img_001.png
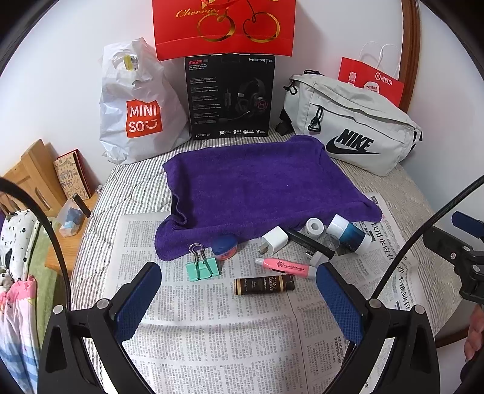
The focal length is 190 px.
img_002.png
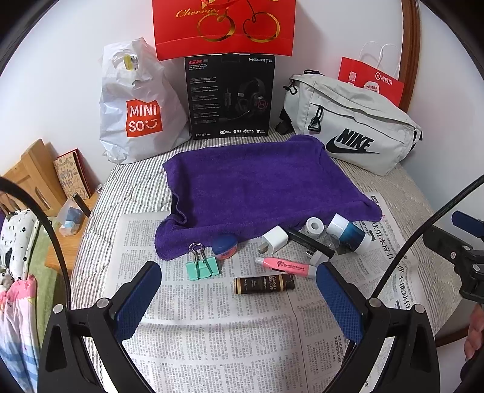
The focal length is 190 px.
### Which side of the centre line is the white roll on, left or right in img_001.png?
right

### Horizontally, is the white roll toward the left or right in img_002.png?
right

